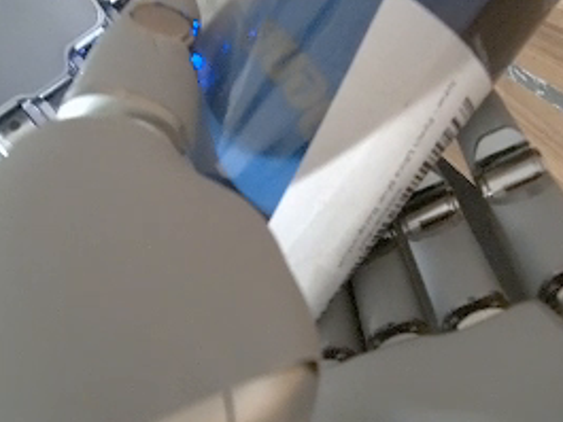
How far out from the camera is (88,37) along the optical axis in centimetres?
19.1

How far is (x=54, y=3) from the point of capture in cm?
18.4

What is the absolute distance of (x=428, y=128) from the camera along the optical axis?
8.9cm

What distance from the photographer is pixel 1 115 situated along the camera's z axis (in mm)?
187

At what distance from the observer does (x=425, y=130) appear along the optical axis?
0.291 ft

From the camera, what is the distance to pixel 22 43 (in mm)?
183

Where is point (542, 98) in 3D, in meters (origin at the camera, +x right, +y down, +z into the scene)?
(0.183, -0.072, 0.315)

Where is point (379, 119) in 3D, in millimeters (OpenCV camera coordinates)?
(19, -16, 88)

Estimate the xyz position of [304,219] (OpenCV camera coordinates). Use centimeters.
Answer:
(0.5, 0.2, 8.9)

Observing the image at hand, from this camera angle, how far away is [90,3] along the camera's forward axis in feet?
0.615

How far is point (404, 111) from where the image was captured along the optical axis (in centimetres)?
8.8

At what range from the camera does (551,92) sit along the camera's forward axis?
0.982 feet
